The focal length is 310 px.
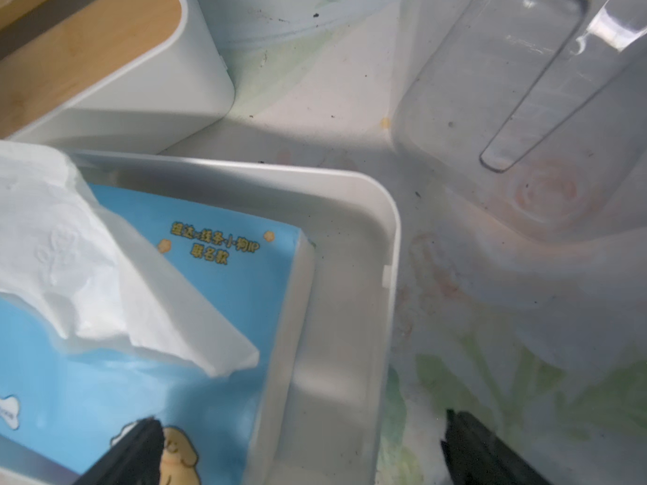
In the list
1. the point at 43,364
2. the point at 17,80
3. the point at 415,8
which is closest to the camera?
the point at 43,364

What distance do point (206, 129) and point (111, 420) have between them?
155mm

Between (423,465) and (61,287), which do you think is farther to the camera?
(423,465)

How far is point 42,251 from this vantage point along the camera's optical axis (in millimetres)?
100

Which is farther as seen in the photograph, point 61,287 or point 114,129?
point 114,129

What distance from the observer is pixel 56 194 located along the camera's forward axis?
10.2 centimetres

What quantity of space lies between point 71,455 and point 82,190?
8.9 cm

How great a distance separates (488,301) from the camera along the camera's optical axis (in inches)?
6.39

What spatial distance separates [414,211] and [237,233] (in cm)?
9.9

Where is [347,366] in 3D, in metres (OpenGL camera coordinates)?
(0.012, -0.059, -0.162)

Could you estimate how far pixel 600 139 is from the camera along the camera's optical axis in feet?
0.558

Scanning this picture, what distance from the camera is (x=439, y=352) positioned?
160mm

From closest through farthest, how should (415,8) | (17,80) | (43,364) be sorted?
1. (43,364)
2. (17,80)
3. (415,8)

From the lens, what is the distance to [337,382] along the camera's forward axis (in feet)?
0.529

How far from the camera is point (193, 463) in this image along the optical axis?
0.327ft

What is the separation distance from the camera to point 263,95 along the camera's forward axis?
0.637ft

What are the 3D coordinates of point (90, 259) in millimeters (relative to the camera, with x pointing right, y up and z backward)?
(-78, -5, -99)

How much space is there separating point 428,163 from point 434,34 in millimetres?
73

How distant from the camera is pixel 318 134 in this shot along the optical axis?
18.6 cm

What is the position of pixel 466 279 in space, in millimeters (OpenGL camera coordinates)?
(71, -17, -165)

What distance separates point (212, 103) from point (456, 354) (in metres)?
0.182

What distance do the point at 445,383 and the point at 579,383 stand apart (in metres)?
0.058

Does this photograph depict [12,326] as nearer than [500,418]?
Yes
